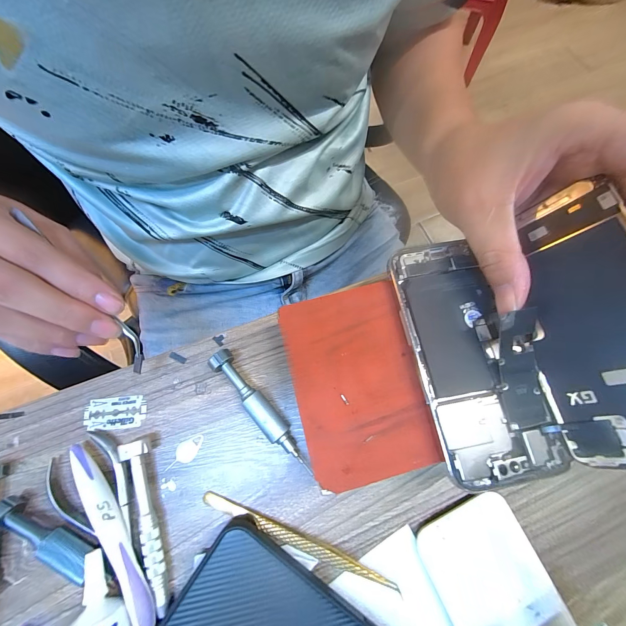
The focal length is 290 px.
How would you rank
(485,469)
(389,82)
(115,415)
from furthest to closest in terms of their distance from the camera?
(389,82), (115,415), (485,469)

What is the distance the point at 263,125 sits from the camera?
0.230m

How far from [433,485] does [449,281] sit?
13.8cm

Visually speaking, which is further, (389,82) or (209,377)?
(389,82)

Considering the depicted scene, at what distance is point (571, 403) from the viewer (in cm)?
15.6

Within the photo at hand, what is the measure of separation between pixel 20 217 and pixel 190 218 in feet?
0.393

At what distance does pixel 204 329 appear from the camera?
36.7 centimetres

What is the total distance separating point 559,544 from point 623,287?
16.8 centimetres

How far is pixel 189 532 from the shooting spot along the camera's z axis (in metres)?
0.187

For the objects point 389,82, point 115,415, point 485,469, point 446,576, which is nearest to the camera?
point 485,469

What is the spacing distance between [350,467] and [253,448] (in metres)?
0.074

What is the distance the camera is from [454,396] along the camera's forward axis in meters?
0.166

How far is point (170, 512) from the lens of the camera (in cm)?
19.0

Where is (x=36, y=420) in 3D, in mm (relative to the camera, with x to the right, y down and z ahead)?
(-195, 76, 203)

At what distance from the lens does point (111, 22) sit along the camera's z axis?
0.149 m

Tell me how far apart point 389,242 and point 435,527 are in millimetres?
327

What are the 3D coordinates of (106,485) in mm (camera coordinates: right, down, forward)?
(-131, 110, 183)

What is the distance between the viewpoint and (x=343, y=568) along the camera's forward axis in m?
0.176

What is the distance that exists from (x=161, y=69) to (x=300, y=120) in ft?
0.346

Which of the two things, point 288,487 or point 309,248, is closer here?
point 288,487

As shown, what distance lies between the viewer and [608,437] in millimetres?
145

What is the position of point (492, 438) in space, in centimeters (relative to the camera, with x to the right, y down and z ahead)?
(9.9, 6.9, 15.8)
